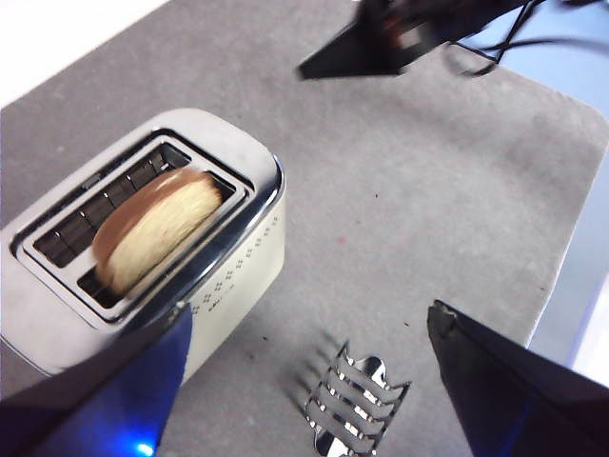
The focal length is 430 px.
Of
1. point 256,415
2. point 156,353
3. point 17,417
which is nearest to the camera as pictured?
point 17,417

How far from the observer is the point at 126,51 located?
71.9cm

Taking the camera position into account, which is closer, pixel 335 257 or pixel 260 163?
pixel 260 163

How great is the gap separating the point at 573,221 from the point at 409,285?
0.26 m

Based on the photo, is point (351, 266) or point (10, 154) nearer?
point (351, 266)

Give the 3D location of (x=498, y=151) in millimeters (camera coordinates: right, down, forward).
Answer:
(283, -117, 658)

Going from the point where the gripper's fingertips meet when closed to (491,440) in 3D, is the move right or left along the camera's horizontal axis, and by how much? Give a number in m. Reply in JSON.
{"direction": "right", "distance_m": 0.040}

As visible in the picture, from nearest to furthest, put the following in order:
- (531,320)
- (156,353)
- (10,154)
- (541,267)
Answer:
1. (156,353)
2. (531,320)
3. (541,267)
4. (10,154)

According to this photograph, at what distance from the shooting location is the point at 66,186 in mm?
369

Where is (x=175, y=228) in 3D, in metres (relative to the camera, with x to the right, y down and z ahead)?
(-0.108, 0.000, 0.344)

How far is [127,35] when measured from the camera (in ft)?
2.43

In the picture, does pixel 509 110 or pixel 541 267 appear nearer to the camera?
pixel 541 267

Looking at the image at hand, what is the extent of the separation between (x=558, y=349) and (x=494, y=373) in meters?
0.50

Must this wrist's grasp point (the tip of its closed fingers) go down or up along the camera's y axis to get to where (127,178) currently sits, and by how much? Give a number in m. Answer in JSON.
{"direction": "up", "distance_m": 0.073}

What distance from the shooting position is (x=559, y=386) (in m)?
0.08

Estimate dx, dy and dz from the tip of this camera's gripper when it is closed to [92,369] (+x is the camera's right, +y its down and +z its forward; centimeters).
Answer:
(-4.5, 0.2, -4.3)

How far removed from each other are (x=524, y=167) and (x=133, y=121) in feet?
1.91

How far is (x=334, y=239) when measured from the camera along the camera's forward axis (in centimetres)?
56.6

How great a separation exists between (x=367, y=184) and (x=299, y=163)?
104 millimetres

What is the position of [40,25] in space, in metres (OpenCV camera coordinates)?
(-0.393, -0.296, 0.626)

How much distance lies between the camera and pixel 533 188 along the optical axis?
0.62 m

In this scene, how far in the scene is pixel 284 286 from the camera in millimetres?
528

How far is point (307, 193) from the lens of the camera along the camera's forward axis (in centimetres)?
60.2

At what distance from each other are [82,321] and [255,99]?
469 millimetres

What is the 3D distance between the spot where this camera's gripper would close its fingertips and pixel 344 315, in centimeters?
39.0

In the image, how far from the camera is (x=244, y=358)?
481 mm

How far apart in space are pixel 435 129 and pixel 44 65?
0.61 metres
